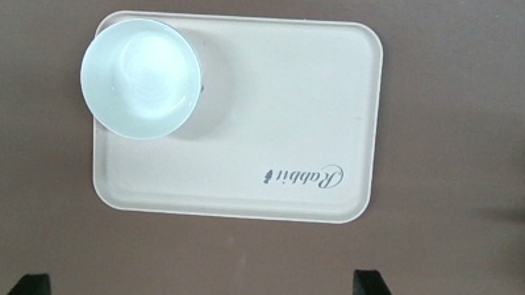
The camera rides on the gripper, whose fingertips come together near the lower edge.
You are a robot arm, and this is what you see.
how far is the hand from the bowl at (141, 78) at the finger tips Answer: 0.40 m
What's the fingertip-to-target distance if the target is the tray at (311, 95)? Answer: 0.40 m
